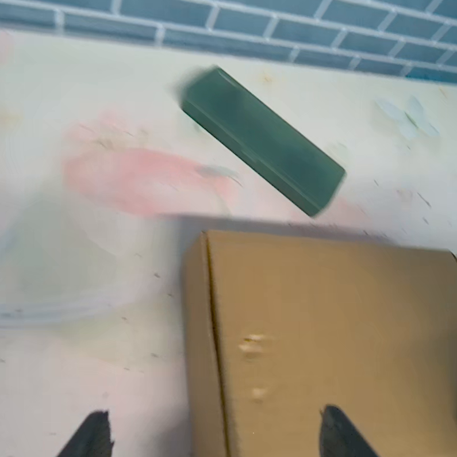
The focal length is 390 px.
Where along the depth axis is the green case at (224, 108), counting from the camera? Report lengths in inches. 17.2 in
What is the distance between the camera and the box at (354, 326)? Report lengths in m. 0.300 m
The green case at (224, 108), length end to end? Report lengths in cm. 19.6 cm
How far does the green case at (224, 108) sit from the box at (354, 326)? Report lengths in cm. 25.2 cm
